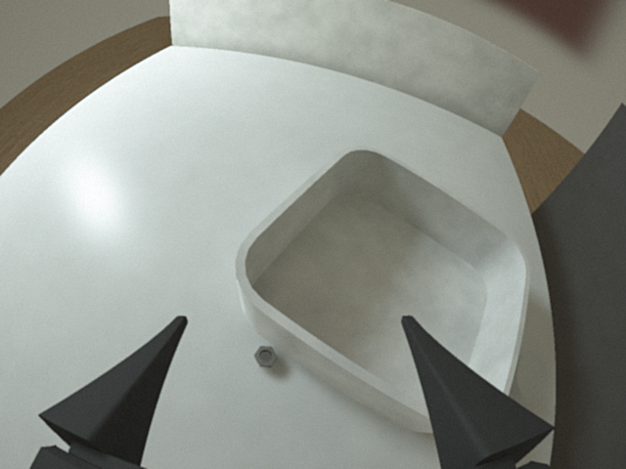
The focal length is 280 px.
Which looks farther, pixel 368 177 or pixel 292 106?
pixel 292 106

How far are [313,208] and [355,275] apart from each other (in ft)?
0.252

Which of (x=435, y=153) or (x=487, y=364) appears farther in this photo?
(x=435, y=153)

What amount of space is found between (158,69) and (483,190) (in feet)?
2.245

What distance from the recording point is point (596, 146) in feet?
1.368

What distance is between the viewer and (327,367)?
171 mm

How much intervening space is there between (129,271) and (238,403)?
0.520ft

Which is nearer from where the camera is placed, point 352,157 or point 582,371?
point 352,157

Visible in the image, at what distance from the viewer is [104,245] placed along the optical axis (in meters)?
0.236

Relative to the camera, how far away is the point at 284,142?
36.7 centimetres

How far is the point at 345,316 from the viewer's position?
0.238 metres

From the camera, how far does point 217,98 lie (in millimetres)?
418

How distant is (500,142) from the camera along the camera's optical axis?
517 mm

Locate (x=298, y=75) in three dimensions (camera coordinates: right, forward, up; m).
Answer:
(-0.029, 0.508, 0.325)

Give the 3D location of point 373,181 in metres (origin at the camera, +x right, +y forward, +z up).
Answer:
(0.067, 0.303, 0.059)

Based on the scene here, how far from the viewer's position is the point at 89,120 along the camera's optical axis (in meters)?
0.351

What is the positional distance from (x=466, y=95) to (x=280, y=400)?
0.664 m
